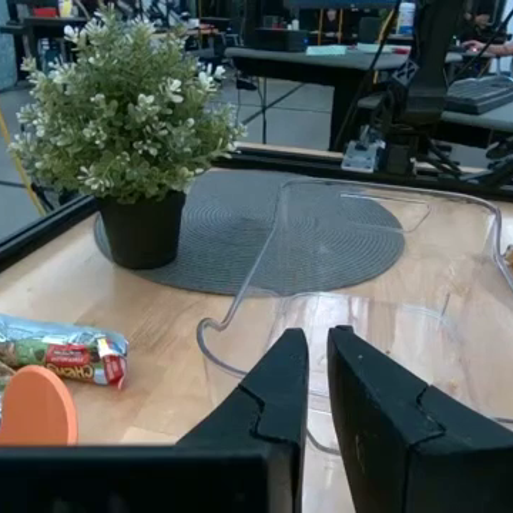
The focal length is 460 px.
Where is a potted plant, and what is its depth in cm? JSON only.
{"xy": [128, 133], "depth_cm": 36.5}
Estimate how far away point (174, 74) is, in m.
0.370
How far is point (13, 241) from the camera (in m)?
0.482
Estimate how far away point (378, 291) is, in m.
0.453
